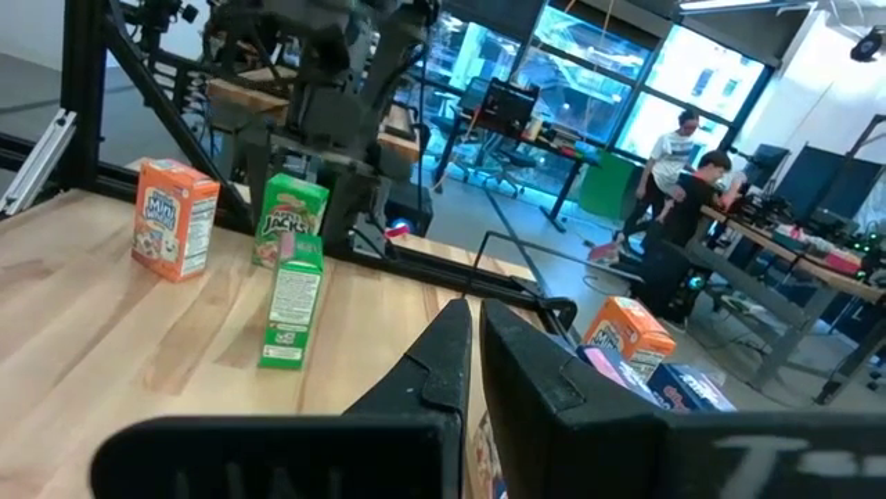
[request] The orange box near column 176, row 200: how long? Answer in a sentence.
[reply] Lengthwise, the orange box near column 176, row 200 comes in at around 13 cm.
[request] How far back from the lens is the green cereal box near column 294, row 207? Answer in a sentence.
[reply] The green cereal box near column 294, row 207 sits 58 cm from the camera.
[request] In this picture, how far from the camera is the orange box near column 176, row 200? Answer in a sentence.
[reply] The orange box near column 176, row 200 lies at roughly 49 cm from the camera.
